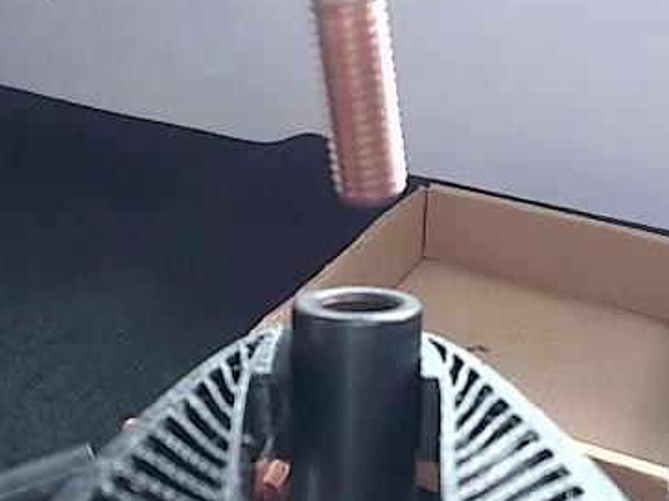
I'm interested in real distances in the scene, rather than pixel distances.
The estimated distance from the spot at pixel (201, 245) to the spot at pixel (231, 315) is 7.2 centimeters.
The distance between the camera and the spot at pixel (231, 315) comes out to 40.6 centimeters.
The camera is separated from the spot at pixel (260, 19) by 56.1 centimeters.
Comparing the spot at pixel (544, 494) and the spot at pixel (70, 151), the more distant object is the spot at pixel (70, 151).
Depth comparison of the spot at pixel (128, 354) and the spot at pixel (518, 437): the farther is the spot at pixel (128, 354).
